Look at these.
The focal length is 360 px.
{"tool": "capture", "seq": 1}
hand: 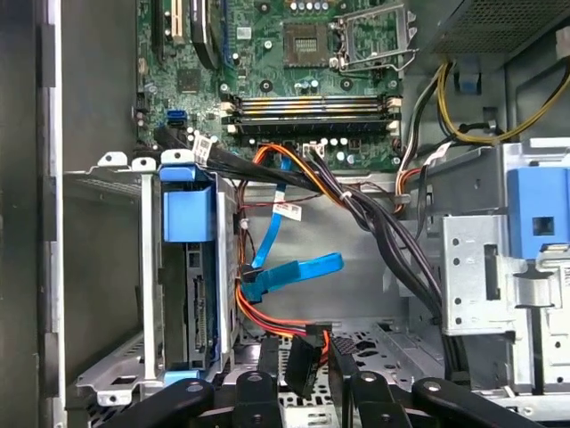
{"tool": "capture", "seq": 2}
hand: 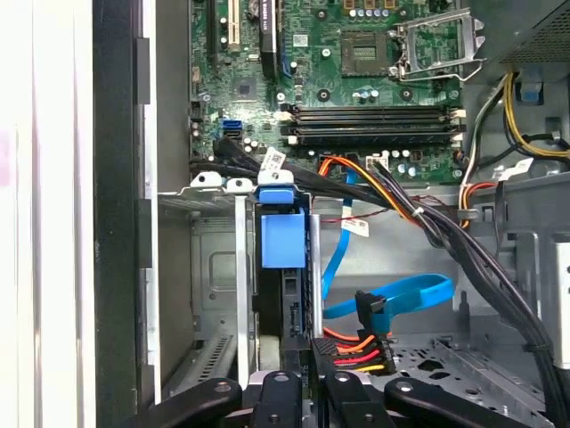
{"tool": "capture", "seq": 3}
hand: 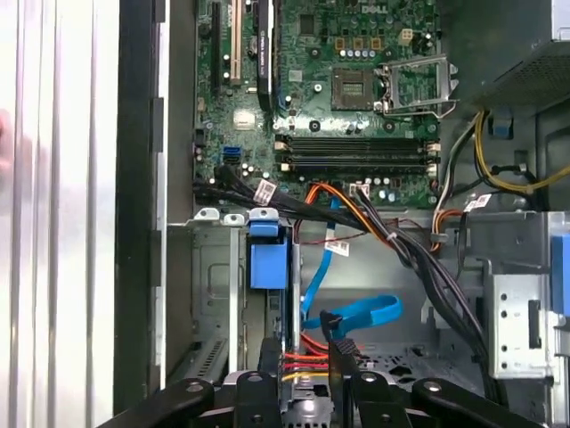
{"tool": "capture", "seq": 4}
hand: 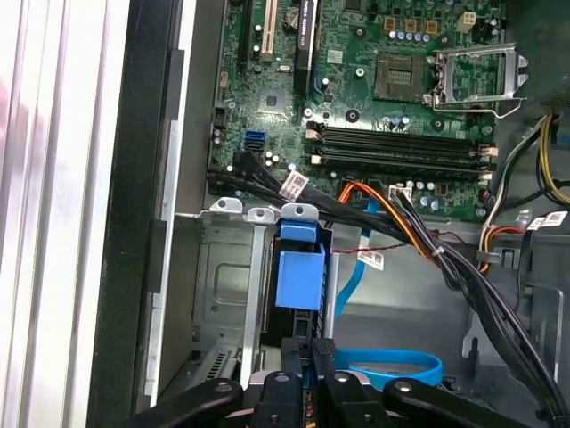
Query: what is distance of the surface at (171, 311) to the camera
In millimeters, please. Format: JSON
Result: {"value_mm": 230}
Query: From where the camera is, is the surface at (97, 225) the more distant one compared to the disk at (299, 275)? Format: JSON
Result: {"value": true}
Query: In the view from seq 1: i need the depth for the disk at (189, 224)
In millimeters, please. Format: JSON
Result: {"value_mm": 184}
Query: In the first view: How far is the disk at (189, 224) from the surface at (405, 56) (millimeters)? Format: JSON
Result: {"value_mm": 251}
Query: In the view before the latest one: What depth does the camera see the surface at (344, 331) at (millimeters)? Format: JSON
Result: {"value_mm": 184}
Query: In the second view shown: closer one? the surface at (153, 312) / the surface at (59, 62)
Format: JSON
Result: {"value": "surface at (153, 312)"}
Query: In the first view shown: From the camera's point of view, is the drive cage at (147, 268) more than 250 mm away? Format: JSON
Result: {"value": false}
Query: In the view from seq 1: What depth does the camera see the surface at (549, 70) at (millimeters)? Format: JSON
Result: {"value_mm": 283}
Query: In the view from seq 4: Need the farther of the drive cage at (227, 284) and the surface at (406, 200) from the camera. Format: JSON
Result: {"value": "drive cage at (227, 284)"}
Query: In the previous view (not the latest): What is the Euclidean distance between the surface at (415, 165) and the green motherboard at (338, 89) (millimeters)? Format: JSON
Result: {"value_mm": 109}
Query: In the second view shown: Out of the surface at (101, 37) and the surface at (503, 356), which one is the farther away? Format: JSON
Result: {"value": "surface at (503, 356)"}
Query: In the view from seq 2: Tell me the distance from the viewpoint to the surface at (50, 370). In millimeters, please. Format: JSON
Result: {"value_mm": 330}
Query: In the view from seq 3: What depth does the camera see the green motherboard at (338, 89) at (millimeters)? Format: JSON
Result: {"value_mm": 355}
